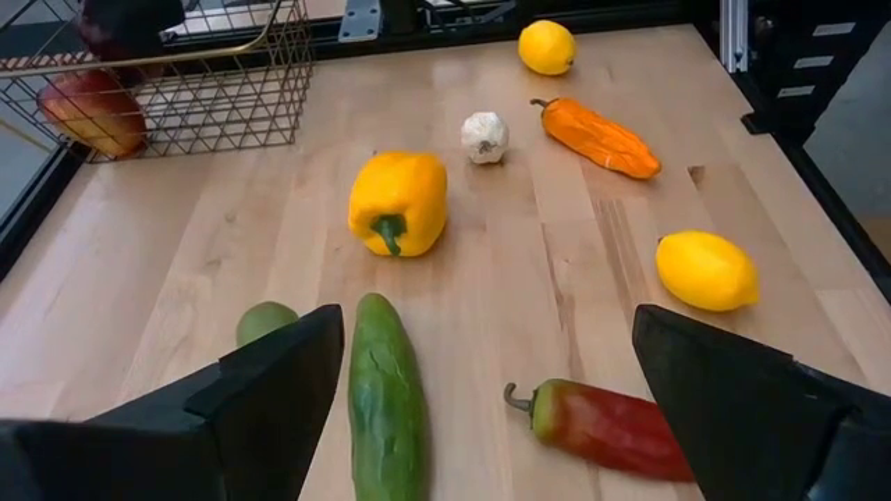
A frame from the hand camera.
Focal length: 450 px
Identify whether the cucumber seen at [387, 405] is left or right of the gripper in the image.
Left.
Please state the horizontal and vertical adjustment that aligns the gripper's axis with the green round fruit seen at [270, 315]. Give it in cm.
Left by 13.3 cm / down by 8.9 cm.
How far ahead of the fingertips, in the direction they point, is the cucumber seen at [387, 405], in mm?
122 mm.
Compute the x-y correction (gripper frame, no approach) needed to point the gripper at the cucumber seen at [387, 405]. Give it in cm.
Left by 4.7 cm / down by 11.8 cm.
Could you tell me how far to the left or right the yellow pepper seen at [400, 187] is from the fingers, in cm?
Left by 4.7 cm.
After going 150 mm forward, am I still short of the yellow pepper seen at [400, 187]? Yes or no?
Yes.
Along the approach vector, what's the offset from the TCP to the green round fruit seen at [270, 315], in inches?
7.0 in.
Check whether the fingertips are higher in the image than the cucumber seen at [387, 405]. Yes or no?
Yes.
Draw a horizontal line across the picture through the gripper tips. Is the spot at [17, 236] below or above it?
Above.
